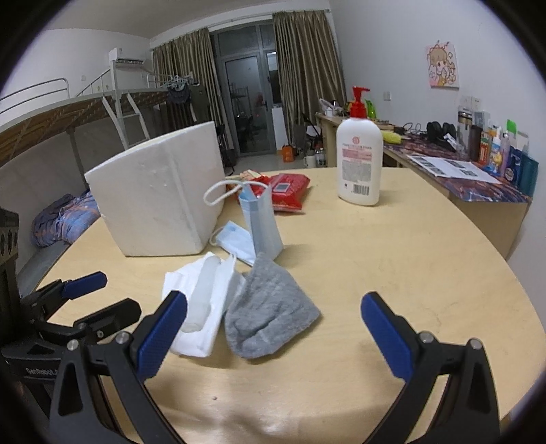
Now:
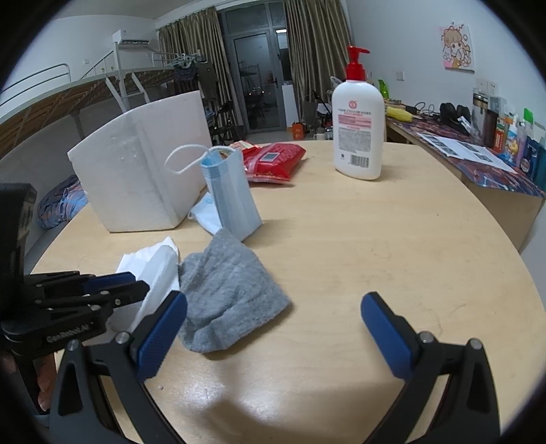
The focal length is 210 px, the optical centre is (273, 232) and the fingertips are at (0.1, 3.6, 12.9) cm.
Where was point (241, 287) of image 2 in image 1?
[284, 302]
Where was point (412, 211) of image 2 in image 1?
[409, 231]
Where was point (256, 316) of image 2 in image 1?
[297, 325]
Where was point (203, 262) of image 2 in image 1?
[249, 282]
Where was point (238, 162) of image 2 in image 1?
[269, 196]
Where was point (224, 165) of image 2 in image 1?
[261, 200]
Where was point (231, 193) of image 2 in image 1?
[264, 223]
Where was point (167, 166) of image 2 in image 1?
[206, 198]
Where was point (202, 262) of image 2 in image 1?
[249, 282]
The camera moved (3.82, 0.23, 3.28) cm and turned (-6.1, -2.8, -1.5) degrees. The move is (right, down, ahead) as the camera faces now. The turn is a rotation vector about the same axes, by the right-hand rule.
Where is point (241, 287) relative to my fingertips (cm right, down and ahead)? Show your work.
In image 1: (284, 302)
Lens distortion: small
Corrected for the turn = (284, 302) rotated by (6.1, 2.8, 1.5) degrees = (292, 279)
Shift in x = 292 - 241 = 51 px
Pixels from centre = 292 - 273 = 19 px
Depth = (focal length · move right - pixels from centre · move ahead) / shift = (210 · 3.82 - 19 · 3.28) / 51 = (802.2 - 62.32) / 51 = 739.88 / 51 = 14.5 cm
Right of the camera = (x - centre x) · depth / focal length = (241 - 273) · 14.5 / 210 = -2.2 cm
Down from the camera = (y - centre y) · depth / focal length = (287 - 232) · 14.5 / 210 = 3.8 cm
From the fingertips = (right, down, depth) - fingertips = (-2.2, 3.8, 14.5) - (0.1, 3.6, 12.9) = (-2.3, 0.2, 1.6) cm
Between the fingers? maybe
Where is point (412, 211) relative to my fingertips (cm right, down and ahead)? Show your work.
In image 1: (409, 231)
Lens distortion: too large to triangulate
Depth ≈ 21.7 cm
Right of the camera ≈ 17.2 cm
Down from the camera ≈ -2.6 cm
From the fingertips = (right, down, depth) - fingertips = (17.2, -2.6, 21.7) - (0.1, 3.6, 12.9) = (17.1, -6.2, 8.8) cm
Between the fingers? no
